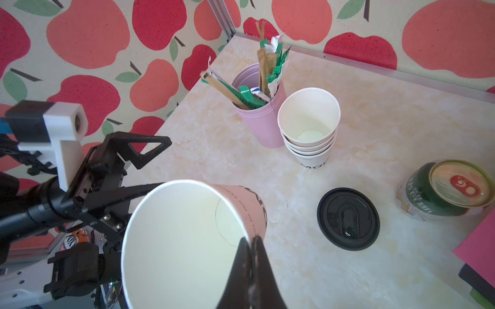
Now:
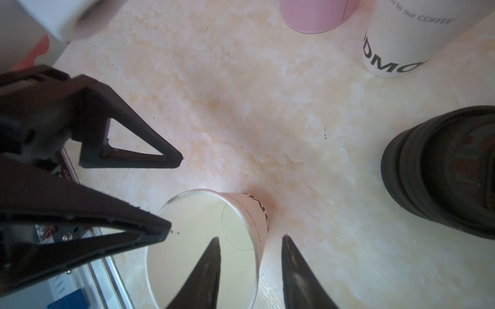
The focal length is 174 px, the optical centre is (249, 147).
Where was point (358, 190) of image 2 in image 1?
[309, 236]
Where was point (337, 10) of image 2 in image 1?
[281, 140]
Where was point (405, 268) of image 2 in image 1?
[340, 281]
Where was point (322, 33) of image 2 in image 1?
[278, 147]
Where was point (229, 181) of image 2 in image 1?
hidden
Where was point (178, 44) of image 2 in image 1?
[201, 158]
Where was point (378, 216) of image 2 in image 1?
[321, 250]
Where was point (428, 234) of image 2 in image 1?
[348, 257]
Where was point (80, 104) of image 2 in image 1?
moved
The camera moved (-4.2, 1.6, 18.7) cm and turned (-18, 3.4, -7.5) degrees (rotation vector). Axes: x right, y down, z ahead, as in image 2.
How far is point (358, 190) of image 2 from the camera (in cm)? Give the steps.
In image 1: (309, 236)
Lens distortion: small, but non-square pixels can throw off triangulation
Estimated depth ≈ 19.2 cm
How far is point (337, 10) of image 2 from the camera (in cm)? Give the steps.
In image 1: (281, 140)
Lens distortion: small, but non-square pixels can throw off triangulation
Estimated depth ≈ 20.1 cm
